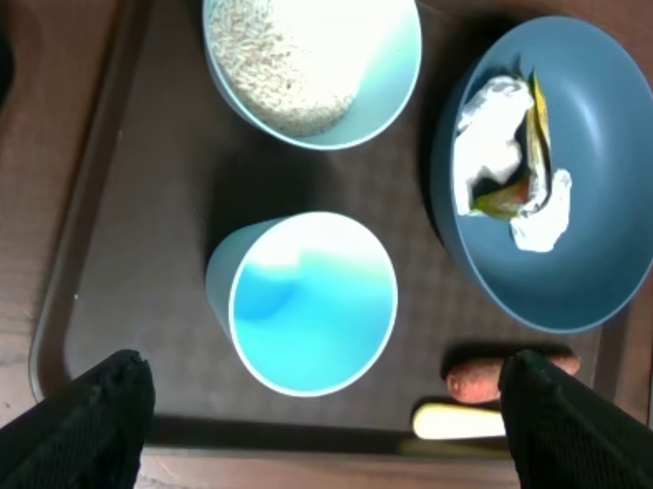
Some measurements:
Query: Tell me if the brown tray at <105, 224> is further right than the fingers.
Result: no
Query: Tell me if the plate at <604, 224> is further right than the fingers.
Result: yes
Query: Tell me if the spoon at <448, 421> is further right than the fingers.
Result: yes
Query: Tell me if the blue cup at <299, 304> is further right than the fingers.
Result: no
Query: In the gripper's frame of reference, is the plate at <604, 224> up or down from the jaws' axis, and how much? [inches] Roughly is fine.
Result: 5 in down
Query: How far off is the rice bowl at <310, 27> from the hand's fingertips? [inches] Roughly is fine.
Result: approximately 10 in
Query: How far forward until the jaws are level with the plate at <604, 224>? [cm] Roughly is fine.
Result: approximately 28 cm
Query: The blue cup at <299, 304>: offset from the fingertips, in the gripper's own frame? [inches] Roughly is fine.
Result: 1 in left, 5 in down, 7 in forward
